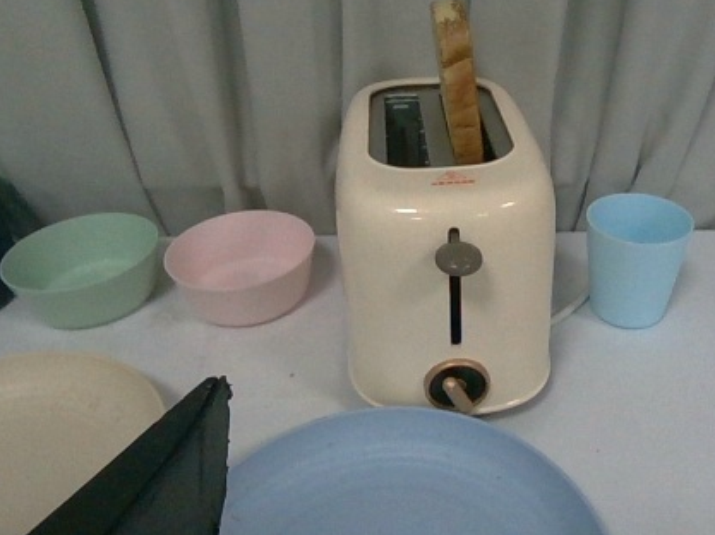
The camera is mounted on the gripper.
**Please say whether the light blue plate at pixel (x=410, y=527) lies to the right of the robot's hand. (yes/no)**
No.

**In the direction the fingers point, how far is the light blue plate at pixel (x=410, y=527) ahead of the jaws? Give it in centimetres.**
15.8 centimetres.

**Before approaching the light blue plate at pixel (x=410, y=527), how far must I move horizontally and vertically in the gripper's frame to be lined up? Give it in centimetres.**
1.7 centimetres to the left, 25.0 centimetres down.

